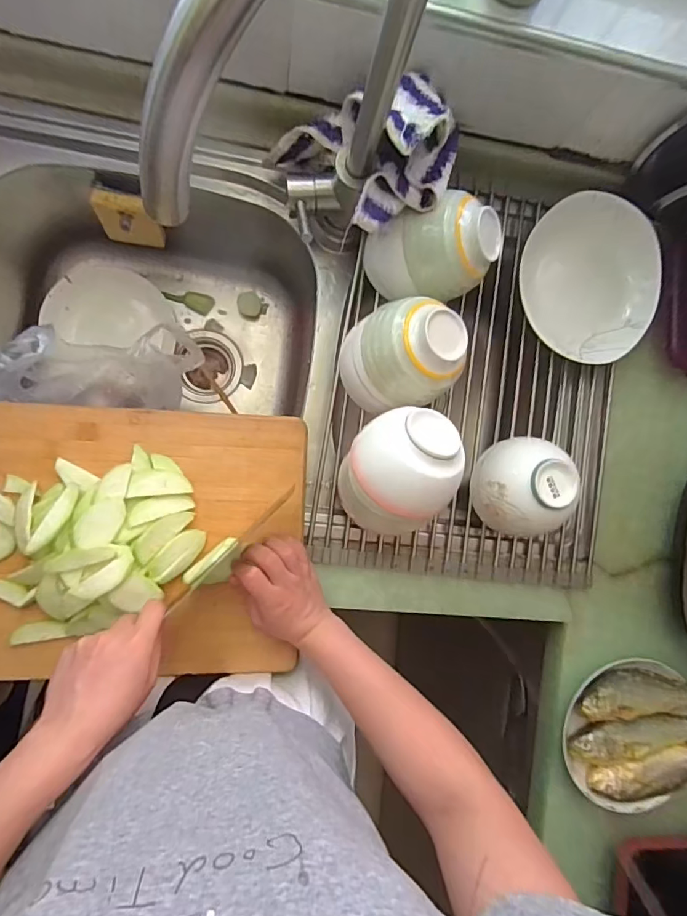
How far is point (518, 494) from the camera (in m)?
0.496
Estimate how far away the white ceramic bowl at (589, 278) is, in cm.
56.5
